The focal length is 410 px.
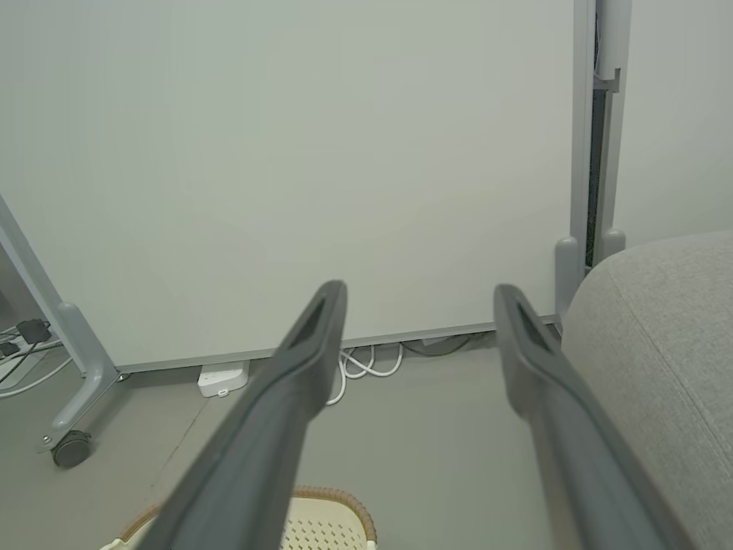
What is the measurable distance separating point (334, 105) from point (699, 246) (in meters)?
0.505

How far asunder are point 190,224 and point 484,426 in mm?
602

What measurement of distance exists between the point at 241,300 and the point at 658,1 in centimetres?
81.5

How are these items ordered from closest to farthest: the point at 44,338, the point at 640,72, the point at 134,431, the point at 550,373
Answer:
1. the point at 550,373
2. the point at 640,72
3. the point at 134,431
4. the point at 44,338

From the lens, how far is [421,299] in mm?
757

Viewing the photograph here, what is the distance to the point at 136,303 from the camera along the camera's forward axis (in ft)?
2.732

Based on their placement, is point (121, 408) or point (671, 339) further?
point (121, 408)

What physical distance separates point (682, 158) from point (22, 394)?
1481 millimetres

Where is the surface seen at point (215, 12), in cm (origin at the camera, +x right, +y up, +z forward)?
(-20.5, 35.8, 57.6)

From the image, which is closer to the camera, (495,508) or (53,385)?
(495,508)

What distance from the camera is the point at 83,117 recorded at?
671 mm

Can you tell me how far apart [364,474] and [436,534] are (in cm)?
14.9

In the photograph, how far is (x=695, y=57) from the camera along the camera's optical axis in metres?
0.513

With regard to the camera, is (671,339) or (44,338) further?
(44,338)

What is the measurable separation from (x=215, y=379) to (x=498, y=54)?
797mm

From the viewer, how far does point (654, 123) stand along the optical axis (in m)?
0.564

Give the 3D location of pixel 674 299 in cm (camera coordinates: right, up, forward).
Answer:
(25.7, -2.1, 30.9)

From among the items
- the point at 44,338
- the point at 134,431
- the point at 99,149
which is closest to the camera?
the point at 99,149

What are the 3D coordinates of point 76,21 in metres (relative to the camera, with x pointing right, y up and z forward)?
(-0.405, 0.355, 0.605)

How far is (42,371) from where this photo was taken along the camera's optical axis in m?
1.134

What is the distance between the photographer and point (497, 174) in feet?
2.061

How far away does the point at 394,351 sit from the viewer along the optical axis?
88.0 centimetres

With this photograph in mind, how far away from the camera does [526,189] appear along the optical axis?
63.4 cm
